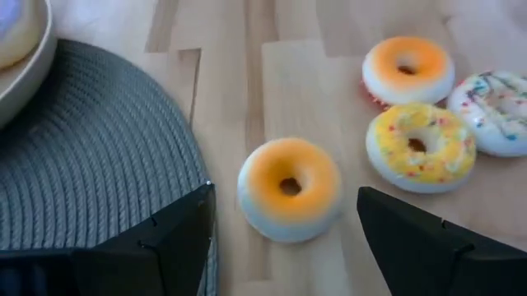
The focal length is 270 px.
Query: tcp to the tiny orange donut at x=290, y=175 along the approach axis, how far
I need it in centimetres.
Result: 1.8cm.
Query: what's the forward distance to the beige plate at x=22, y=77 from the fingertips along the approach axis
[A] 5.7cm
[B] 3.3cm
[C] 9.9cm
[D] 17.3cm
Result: [A] 5.7cm
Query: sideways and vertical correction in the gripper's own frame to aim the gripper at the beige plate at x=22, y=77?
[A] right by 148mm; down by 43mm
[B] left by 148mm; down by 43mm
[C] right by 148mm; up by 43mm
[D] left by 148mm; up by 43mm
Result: [D] left by 148mm; up by 43mm
